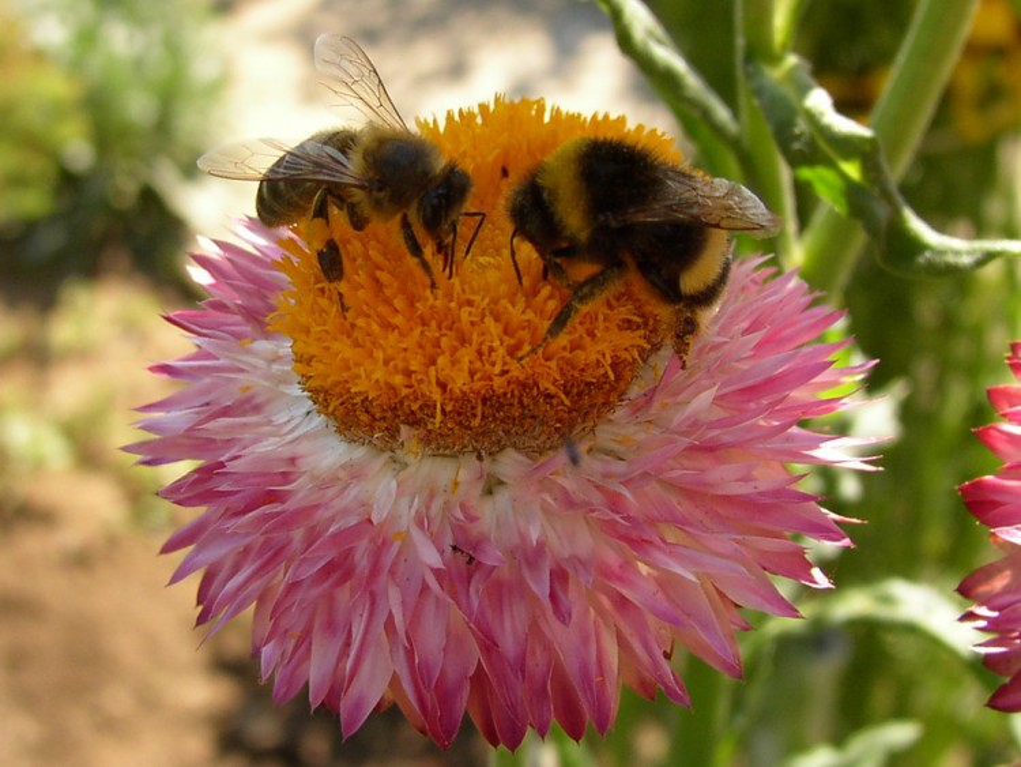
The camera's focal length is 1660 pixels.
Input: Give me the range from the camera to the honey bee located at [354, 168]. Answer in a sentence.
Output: From the viewpoint of this photo, the honey bee located at [354, 168] is 102 mm away.
